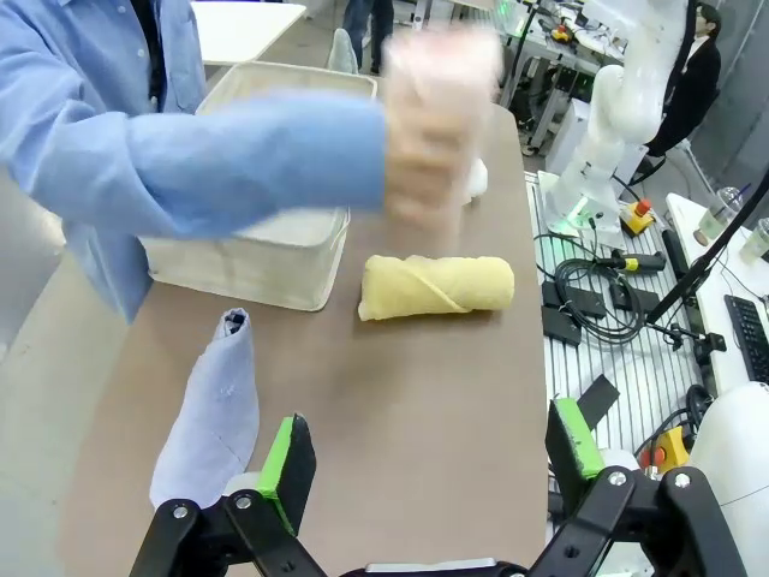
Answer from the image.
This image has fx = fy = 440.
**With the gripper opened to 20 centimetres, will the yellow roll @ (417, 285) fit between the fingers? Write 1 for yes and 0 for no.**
1

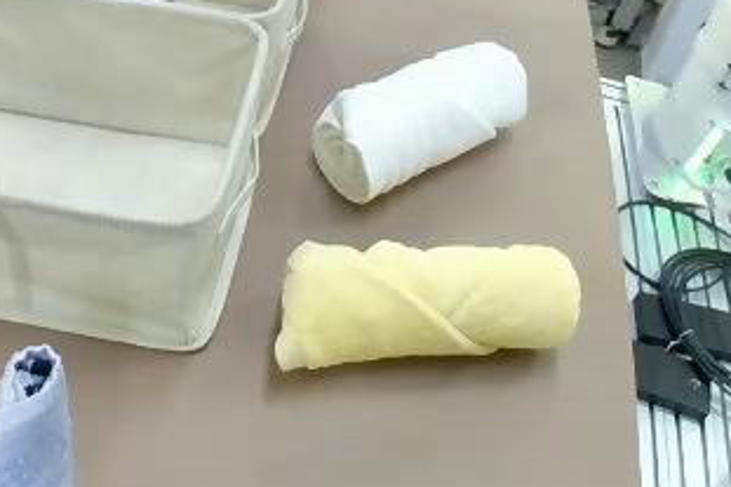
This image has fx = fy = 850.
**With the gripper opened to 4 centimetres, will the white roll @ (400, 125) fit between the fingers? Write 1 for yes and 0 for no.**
0

